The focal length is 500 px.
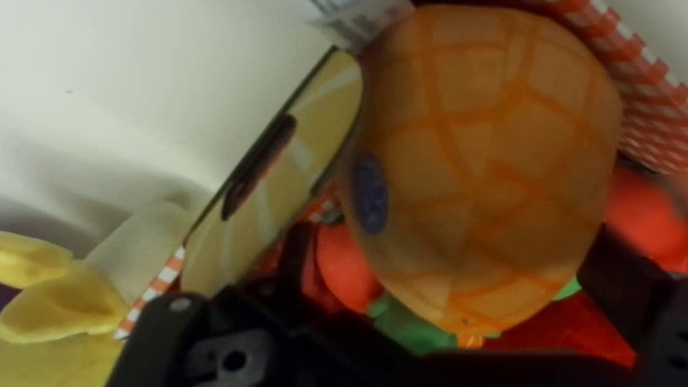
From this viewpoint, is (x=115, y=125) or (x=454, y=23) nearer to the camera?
(x=454, y=23)

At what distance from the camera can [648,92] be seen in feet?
0.489

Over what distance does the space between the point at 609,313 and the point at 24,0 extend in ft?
0.835

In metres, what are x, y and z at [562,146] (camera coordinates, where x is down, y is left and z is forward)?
(-0.012, -0.056, 0.126)

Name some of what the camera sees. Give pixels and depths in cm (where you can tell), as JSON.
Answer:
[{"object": "flat yellow slice", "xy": [272, 180]}, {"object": "pineapple plush", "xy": [488, 154], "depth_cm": 12.1}]

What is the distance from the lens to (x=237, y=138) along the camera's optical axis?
9.66 inches

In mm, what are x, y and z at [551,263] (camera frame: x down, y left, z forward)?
(19, -56, 135)

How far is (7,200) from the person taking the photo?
0.852ft

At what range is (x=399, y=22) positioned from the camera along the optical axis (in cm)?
13.1

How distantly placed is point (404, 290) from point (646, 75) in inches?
3.63

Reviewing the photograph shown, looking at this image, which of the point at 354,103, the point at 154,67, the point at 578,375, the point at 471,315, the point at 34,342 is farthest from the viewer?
the point at 154,67

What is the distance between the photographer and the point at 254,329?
111 mm

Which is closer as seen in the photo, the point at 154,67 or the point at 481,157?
the point at 481,157

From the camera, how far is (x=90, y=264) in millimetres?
220

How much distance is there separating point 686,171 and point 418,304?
0.127 metres

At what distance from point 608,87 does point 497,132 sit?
0.042 m

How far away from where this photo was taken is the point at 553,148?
0.410 feet

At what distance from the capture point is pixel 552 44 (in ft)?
0.425
